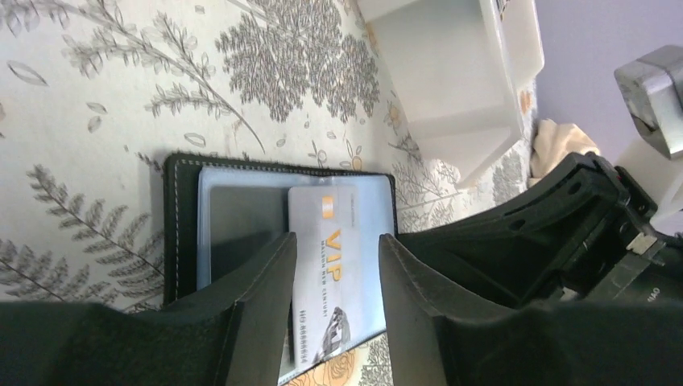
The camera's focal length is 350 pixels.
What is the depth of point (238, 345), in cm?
6.7
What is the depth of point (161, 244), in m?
0.12
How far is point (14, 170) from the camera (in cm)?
9.5
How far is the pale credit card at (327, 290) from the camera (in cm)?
18.0
